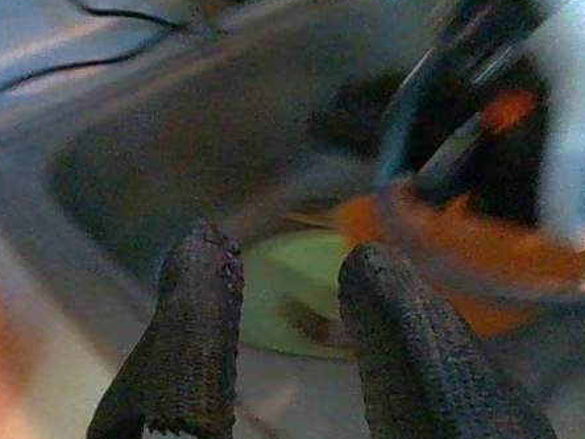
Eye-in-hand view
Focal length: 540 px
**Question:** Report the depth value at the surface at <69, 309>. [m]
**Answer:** It's 0.224 meters away.

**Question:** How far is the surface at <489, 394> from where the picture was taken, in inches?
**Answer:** About 2.5 inches from the camera.

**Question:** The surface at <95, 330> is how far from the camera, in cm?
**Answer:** About 21.2 centimeters from the camera.

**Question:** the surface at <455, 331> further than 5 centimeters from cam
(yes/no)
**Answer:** Yes

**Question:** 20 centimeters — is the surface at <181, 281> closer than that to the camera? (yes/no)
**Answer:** Yes

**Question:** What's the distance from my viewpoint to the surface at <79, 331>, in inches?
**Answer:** I'd say 8.4 inches.

